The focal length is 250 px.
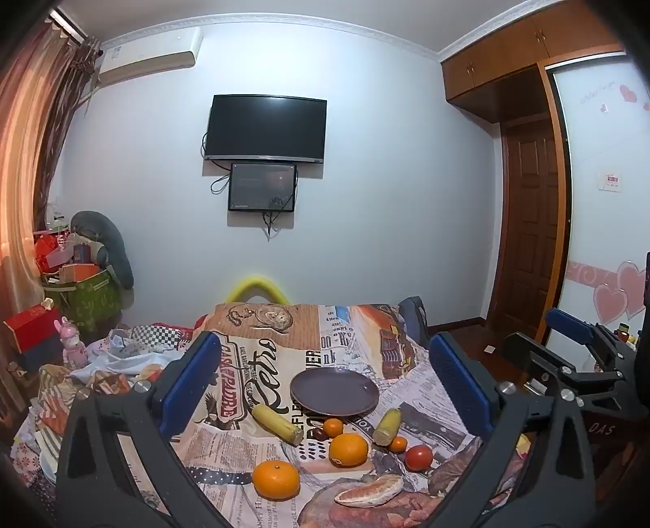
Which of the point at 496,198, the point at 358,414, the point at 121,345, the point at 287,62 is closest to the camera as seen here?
the point at 358,414

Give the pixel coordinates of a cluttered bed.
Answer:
(102, 366)

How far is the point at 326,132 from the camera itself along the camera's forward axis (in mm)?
1483

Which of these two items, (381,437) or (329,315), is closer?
(381,437)

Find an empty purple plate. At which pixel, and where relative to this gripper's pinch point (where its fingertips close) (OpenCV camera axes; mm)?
[334,391], offset (21, 259, 383)

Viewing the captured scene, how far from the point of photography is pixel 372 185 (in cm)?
162.6

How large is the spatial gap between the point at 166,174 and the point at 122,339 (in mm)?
1129

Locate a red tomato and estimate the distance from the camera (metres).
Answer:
(419, 457), 0.285 metres

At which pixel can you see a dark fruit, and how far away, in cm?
(319,433), 36.7 cm

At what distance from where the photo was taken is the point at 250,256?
4.976ft

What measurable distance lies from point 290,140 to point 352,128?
453 mm

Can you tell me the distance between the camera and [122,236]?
1248mm

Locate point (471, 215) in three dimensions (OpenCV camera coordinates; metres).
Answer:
(1.281, -0.411, 1.900)

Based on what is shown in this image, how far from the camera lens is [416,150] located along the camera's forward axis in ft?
5.444

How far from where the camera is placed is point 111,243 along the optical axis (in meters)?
1.117

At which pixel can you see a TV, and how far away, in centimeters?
(266,128), 131.8 centimeters

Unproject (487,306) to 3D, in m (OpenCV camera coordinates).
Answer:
(1.616, 0.449, 2.083)

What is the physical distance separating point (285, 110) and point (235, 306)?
46.95 inches

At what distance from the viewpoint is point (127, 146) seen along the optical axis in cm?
114.6

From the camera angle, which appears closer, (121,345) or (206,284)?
(121,345)

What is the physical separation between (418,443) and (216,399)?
0.402 m

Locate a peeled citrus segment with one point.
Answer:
(369, 492)

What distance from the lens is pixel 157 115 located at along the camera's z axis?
45.97 inches
